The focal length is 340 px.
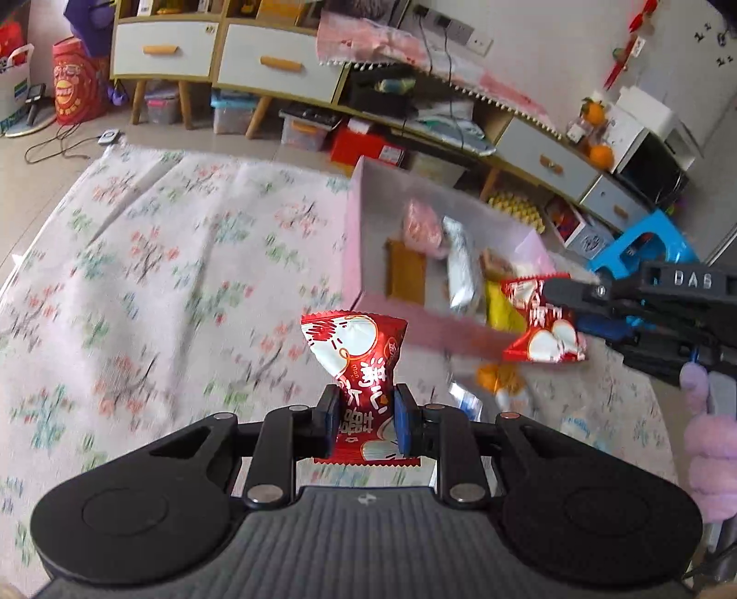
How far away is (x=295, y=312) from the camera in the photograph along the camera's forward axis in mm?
214

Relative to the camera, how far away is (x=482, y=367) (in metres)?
0.236

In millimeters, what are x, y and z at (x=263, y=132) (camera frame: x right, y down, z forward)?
(-296, -511, 855)

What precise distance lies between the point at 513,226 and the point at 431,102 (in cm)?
61.6

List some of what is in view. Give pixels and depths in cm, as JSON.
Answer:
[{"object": "red snack packet", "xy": [357, 355], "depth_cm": 12.8}, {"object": "floral worktop", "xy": [161, 277], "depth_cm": 19.3}]

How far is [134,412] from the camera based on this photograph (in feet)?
0.465

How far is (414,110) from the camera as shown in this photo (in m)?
0.766

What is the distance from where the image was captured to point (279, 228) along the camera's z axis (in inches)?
9.95

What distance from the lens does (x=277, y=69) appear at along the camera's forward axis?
65.4cm

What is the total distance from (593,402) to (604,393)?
41 mm

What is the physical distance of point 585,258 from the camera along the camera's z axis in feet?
3.584

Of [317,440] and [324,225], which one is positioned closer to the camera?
[317,440]

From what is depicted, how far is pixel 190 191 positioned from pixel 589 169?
1.081m

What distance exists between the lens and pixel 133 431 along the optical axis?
136 millimetres

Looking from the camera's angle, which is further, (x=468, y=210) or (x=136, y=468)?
(x=468, y=210)

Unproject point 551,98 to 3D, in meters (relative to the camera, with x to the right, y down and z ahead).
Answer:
(0.602, -0.692, 0.840)

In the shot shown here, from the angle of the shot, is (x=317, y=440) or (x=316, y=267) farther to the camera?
(x=316, y=267)

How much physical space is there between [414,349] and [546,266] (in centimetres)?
18.3
